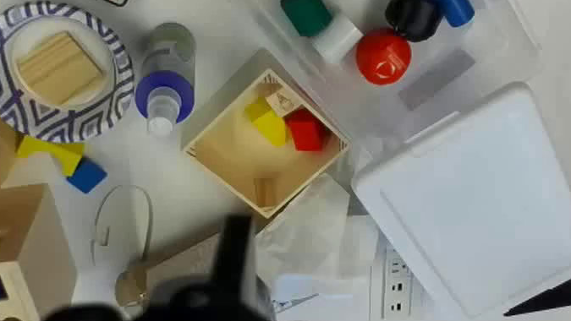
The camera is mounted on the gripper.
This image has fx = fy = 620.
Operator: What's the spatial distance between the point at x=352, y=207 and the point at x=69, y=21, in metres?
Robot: 0.385 m.
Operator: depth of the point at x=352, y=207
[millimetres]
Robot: 770 mm.
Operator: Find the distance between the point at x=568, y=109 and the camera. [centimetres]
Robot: 76.3 cm.
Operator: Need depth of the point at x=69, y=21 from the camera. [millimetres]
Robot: 630 mm.
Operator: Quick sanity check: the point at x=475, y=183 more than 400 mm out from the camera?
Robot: Yes.
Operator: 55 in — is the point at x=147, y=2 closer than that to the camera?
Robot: Yes.
